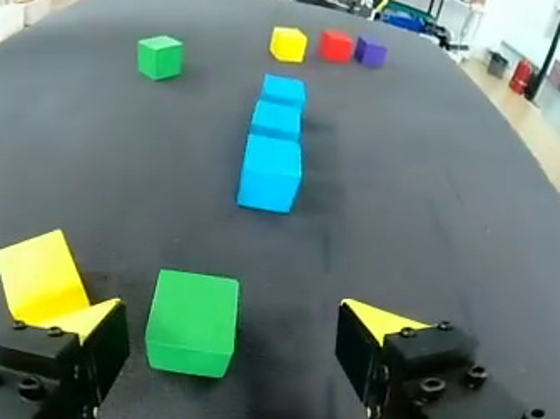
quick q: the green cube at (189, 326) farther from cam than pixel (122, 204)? No.
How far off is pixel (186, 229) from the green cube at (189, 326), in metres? Approx. 0.075 metres.
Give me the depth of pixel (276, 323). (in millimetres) Approx. 149 millimetres.
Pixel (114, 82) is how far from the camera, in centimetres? Approx. 26.5 centimetres.
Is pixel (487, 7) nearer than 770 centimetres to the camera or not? Yes.
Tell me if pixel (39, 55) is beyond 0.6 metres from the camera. No.
